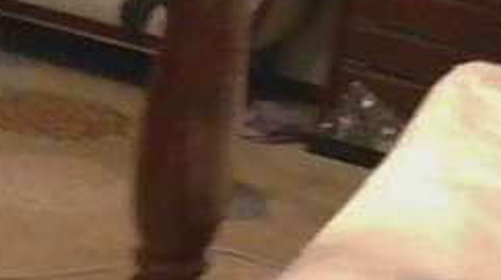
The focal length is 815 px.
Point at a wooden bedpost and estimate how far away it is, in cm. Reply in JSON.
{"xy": [203, 9], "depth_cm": 72.6}
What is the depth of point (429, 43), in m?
3.254
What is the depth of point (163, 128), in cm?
76.0
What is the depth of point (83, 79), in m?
3.501
